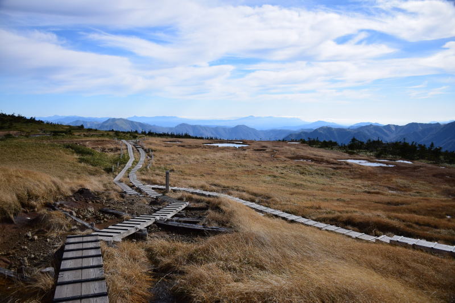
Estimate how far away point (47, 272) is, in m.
6.070
